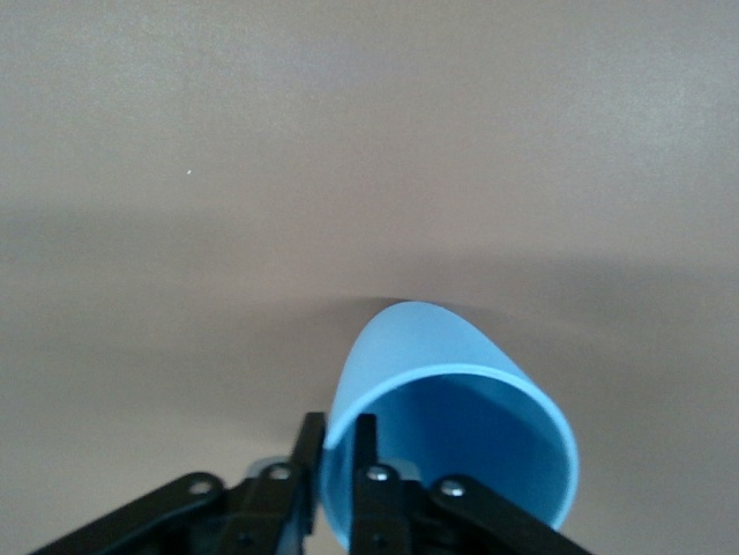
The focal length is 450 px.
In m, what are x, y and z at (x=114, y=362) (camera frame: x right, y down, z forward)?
(-0.140, 0.045, 0.241)

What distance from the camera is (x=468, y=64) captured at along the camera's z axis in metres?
0.200

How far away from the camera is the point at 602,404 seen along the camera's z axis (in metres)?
0.240

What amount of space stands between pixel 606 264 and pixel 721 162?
2.69 inches

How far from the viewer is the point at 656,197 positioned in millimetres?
213

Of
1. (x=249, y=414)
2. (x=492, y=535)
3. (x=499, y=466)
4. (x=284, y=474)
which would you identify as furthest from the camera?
(x=249, y=414)

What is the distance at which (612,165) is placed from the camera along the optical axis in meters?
0.210

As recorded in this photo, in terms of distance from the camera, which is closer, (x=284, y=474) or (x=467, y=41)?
(x=284, y=474)

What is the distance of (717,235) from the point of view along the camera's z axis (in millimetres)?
217

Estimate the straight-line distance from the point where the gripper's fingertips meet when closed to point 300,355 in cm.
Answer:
8.1

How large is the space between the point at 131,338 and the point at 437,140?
18.8 centimetres

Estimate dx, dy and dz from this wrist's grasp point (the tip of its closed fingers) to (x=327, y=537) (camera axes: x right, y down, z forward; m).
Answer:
(-0.016, 0.095, 0.103)

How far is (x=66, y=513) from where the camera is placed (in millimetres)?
267

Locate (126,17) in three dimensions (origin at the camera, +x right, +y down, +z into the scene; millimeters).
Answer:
(-110, -117, 199)

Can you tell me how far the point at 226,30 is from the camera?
19.9 cm

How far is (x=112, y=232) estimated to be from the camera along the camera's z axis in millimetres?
223

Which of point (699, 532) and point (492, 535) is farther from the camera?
point (699, 532)

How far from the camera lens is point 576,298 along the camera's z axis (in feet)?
0.742

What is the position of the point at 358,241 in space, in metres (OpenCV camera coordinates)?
(-0.007, -0.019, 0.221)

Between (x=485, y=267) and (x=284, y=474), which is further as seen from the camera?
(x=485, y=267)

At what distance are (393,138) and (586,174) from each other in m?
0.093

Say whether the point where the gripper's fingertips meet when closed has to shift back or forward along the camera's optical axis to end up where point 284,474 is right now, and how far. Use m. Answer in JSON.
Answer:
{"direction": "back", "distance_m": 0.047}

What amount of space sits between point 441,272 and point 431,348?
0.268ft

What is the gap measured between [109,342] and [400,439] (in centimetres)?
16.2

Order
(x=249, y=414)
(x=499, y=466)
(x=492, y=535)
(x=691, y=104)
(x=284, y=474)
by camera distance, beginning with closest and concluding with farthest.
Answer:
(x=492, y=535) → (x=284, y=474) → (x=499, y=466) → (x=691, y=104) → (x=249, y=414)

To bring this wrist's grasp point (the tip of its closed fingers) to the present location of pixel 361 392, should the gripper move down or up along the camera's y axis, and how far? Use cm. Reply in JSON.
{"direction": "up", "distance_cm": 2.6}

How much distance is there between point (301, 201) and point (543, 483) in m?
0.157
